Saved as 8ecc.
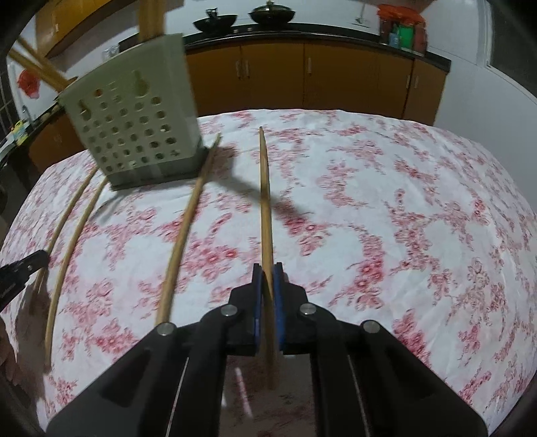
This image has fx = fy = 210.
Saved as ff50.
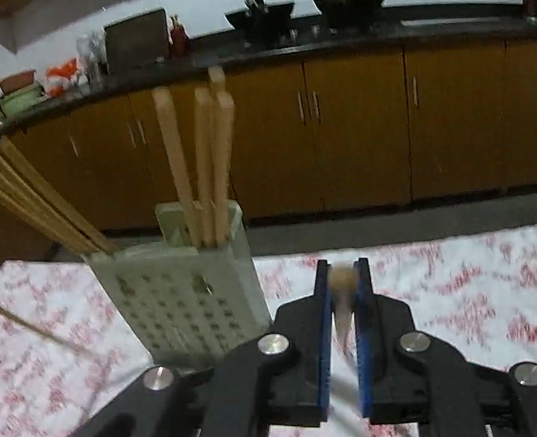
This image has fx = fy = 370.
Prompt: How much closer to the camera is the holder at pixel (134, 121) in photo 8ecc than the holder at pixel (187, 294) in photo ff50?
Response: 141 mm

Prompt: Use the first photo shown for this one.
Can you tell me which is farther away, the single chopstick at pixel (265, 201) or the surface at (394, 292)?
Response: the single chopstick at pixel (265, 201)

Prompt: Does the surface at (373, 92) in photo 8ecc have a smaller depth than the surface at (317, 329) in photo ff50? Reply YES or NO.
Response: NO

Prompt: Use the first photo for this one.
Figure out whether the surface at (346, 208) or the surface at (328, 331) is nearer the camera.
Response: the surface at (328, 331)

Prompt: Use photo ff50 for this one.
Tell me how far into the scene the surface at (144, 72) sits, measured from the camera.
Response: roughly 1618 mm

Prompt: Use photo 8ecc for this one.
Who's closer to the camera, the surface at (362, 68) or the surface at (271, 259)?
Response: the surface at (271, 259)

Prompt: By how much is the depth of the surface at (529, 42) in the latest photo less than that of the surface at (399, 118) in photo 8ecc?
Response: 165 mm

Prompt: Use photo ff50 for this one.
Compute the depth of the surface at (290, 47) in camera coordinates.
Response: roughly 1293 mm

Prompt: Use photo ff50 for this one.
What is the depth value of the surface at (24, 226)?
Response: roughly 1680 mm

